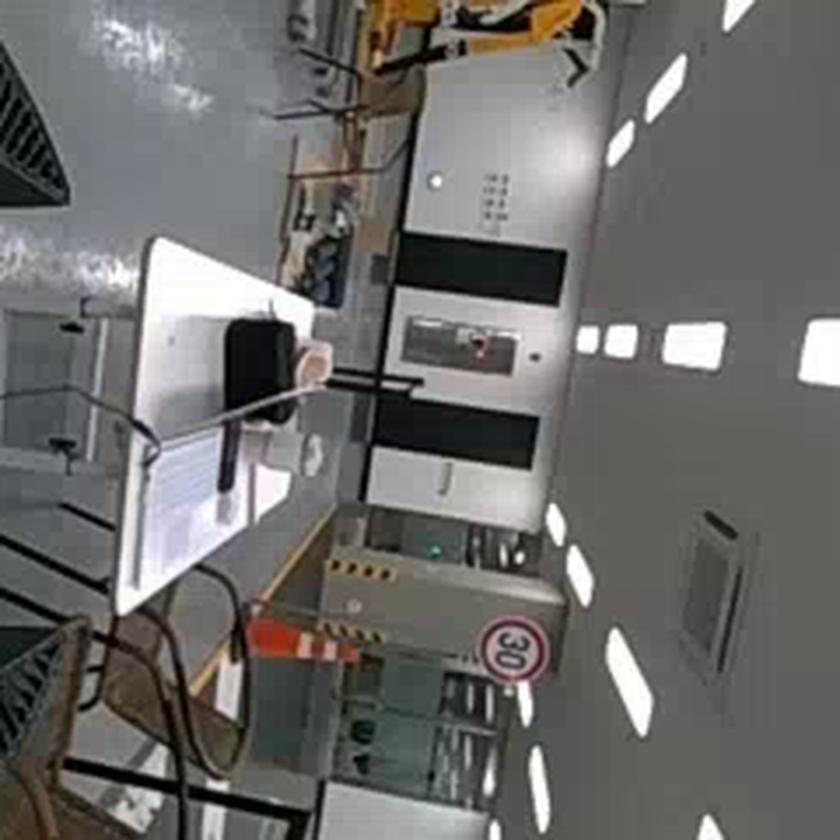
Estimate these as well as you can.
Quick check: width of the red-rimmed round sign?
0.42 metres
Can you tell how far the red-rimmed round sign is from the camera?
I'd estimate 4.82 metres.
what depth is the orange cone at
4.79 metres from the camera.
